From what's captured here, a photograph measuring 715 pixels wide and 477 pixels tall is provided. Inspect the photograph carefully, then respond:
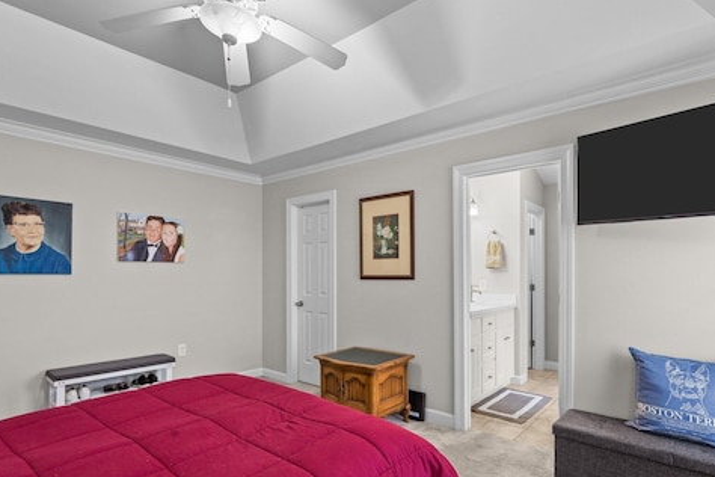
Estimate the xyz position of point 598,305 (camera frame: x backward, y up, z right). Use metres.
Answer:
(-2.63, -0.45, 1.59)

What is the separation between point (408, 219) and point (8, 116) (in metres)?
3.21

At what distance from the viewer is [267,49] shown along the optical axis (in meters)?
3.26

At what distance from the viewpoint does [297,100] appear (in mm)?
3675

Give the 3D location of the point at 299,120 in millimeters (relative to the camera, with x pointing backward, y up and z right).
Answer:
(-3806, 1040, -508)

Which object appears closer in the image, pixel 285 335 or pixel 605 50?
pixel 605 50

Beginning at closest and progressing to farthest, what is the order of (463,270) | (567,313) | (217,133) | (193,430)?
1. (193,430)
2. (567,313)
3. (463,270)
4. (217,133)

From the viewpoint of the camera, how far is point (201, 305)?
178 inches

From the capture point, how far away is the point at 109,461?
4.61 feet

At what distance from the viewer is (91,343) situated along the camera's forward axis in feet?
12.3

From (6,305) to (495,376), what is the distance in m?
4.36

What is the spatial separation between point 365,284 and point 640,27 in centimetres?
281

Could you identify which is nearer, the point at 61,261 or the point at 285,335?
the point at 61,261

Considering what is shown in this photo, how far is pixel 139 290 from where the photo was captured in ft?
13.4

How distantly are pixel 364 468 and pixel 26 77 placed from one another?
136 inches

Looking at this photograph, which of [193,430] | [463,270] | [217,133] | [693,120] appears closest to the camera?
[193,430]

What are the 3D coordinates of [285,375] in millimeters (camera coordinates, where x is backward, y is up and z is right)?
(-4710, -1595, -820)

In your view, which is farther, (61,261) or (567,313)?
(61,261)

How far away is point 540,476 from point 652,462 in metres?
0.68

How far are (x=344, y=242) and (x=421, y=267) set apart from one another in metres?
0.98

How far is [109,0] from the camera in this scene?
8.91 ft

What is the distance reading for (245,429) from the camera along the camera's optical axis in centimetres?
167

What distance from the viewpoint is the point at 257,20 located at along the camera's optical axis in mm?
2082
